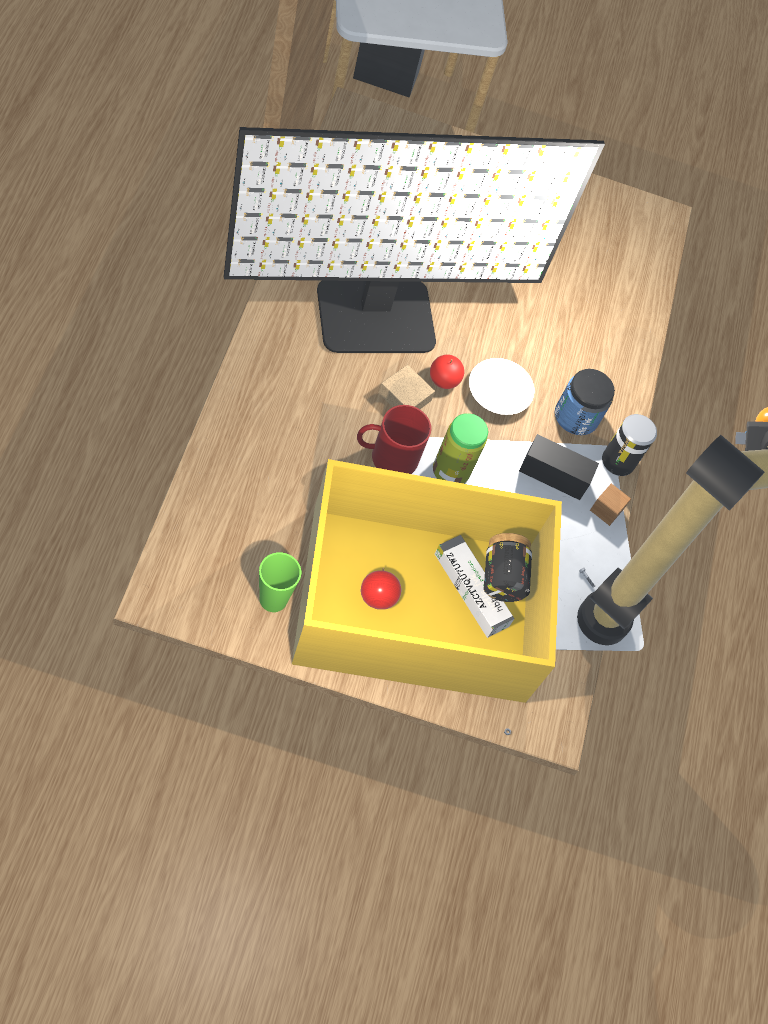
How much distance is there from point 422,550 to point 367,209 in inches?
23.49

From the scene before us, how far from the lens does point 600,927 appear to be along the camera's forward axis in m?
2.717

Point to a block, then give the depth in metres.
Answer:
(558, 467), 2.314 metres

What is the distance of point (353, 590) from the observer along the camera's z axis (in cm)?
219.2

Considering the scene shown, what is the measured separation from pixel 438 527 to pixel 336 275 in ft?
1.647

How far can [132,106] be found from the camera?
11.653ft

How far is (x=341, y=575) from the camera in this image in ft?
7.222

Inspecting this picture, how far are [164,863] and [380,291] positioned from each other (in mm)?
1237

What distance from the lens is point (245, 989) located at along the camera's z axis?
2535 millimetres

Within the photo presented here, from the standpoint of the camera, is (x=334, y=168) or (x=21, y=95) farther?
(x=21, y=95)

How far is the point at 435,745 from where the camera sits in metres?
2.841

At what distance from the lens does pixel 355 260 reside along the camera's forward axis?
2306mm

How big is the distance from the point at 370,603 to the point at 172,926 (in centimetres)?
89.3

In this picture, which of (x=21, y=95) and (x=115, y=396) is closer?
(x=115, y=396)

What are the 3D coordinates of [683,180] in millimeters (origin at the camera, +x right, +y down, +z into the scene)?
(890, -985, 3797)

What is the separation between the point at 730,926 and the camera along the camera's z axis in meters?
2.768

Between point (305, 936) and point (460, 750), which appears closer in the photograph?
point (305, 936)

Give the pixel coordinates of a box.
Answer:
(473,586)

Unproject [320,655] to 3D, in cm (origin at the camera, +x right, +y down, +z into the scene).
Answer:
(-10.3, 23.2, 206.6)
